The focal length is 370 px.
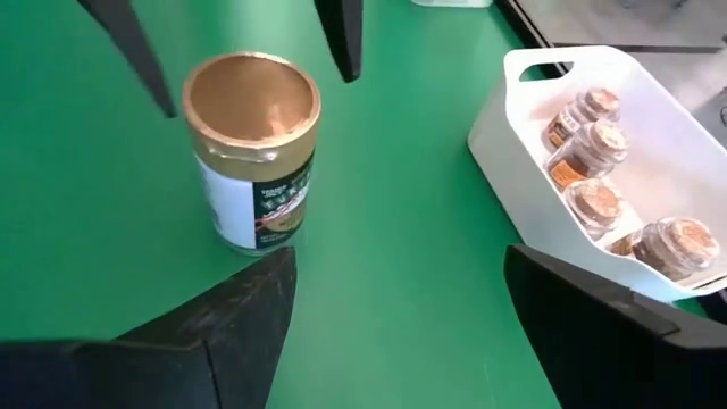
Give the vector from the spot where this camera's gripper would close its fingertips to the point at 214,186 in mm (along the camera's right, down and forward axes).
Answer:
(-80, -28, 65)

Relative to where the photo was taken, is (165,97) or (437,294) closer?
(165,97)

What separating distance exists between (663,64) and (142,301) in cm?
332.3

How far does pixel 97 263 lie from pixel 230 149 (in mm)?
133

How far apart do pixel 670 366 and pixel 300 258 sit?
0.204 metres

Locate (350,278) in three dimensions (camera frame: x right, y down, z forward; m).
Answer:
(-0.007, 0.047, 0.241)

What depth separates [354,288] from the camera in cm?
23.8

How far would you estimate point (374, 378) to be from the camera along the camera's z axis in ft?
0.695

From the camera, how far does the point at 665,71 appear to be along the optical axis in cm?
245.3

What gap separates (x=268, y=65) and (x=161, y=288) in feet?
0.460

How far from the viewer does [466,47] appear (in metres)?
0.414

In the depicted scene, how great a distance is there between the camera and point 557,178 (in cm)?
31.2

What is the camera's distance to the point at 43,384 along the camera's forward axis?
3.8 cm

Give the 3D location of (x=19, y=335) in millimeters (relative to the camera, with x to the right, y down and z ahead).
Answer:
(-173, 65, 186)

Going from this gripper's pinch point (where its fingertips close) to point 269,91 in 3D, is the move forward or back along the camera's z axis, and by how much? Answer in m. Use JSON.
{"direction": "forward", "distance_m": 0.053}

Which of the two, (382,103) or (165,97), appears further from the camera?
(382,103)

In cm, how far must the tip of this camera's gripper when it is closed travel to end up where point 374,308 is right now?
13.3

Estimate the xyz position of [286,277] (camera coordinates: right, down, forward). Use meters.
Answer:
(-0.019, 0.019, 0.096)

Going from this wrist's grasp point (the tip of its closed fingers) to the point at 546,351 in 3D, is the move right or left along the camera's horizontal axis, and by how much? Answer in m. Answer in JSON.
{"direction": "right", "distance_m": 0.034}

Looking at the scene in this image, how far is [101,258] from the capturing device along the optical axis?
21.4 centimetres

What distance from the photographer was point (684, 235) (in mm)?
242

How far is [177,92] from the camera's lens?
29.2 centimetres

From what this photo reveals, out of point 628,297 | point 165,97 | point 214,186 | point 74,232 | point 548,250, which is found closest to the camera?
point 628,297

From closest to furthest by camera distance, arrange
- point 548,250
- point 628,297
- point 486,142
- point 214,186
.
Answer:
point 628,297, point 214,186, point 548,250, point 486,142

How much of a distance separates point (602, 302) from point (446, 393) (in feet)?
0.563

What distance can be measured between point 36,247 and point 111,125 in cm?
9.7

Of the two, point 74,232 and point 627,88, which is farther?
point 627,88
